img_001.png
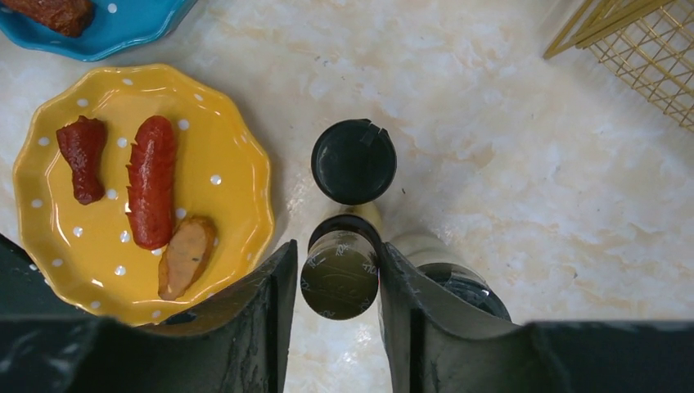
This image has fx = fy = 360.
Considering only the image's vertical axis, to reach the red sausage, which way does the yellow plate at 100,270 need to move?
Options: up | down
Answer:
up
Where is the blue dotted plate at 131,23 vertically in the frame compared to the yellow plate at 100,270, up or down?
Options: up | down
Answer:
up
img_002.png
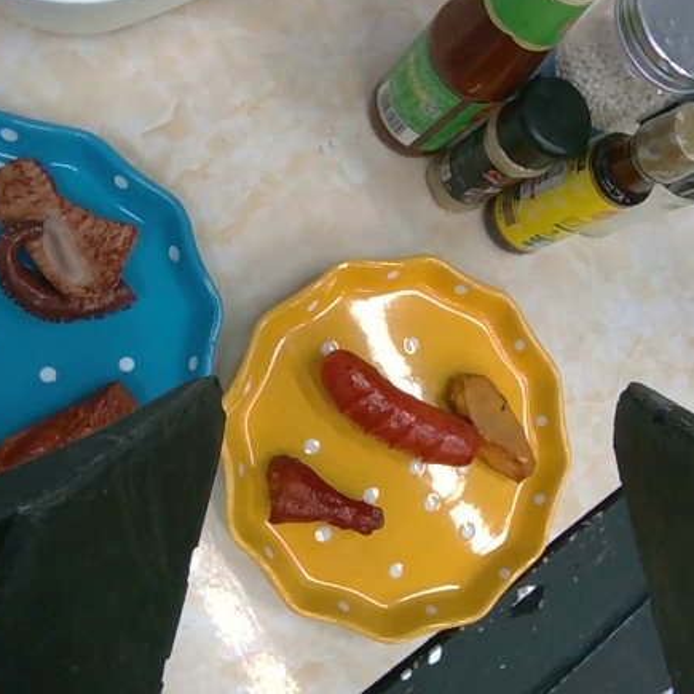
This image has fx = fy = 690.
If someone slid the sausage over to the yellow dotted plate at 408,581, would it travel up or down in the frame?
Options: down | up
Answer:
down
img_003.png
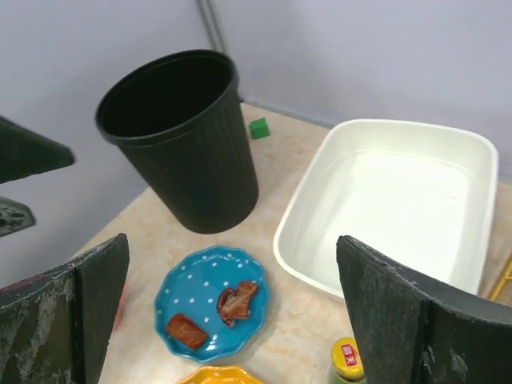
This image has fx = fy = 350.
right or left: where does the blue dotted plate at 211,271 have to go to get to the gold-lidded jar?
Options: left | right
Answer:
right
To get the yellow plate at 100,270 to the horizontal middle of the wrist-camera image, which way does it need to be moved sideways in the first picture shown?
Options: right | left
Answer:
right
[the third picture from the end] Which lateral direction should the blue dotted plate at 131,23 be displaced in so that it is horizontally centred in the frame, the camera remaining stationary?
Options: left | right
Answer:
right
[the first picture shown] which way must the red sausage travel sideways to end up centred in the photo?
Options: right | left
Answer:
right
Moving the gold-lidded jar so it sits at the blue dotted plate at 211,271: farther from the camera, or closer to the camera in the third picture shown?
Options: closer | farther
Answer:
farther
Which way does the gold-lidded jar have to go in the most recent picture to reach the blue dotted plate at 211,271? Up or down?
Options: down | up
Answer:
up
